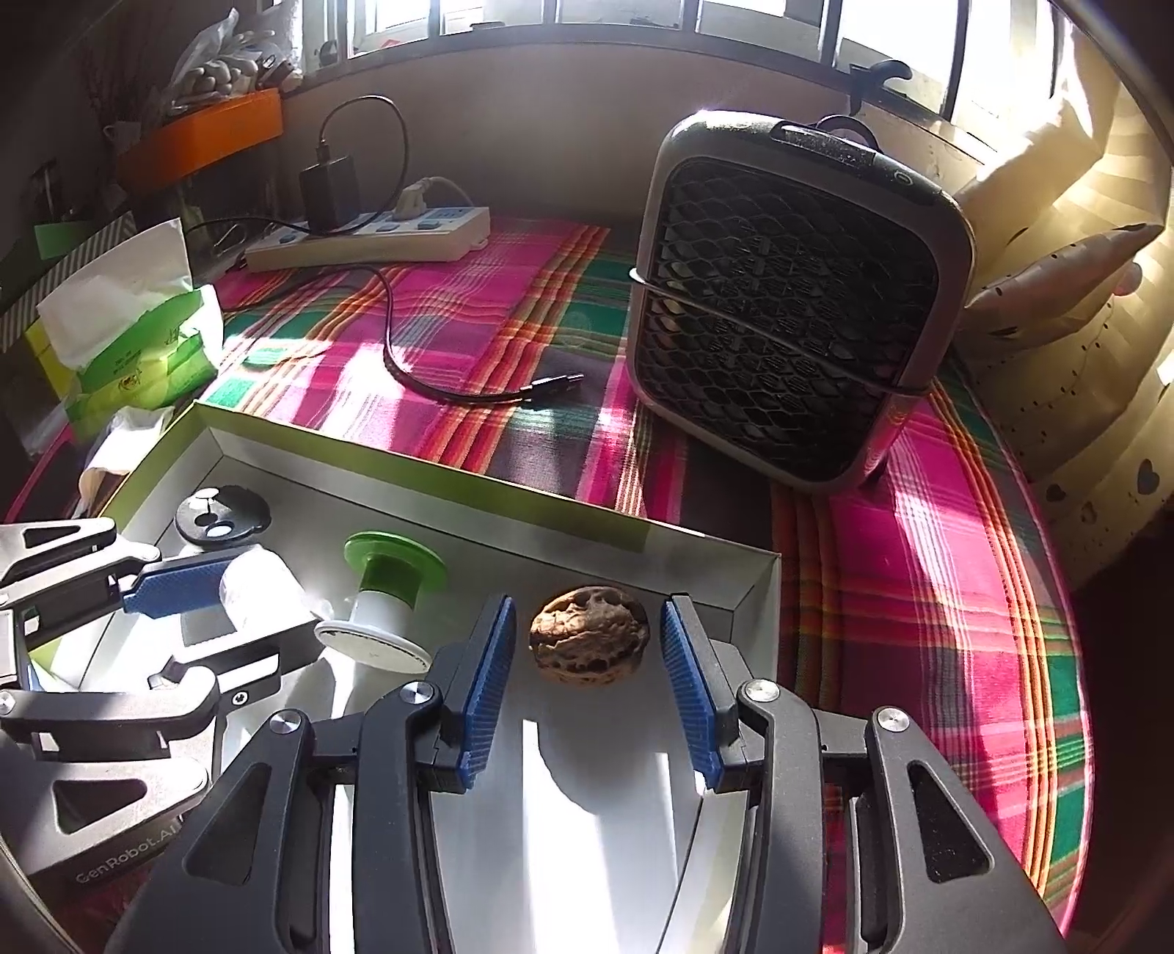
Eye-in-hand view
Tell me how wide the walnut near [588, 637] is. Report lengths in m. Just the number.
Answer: 0.030
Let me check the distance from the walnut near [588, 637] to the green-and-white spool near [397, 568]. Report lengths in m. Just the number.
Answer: 0.055
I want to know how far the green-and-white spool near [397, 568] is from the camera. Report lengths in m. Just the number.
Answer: 0.115
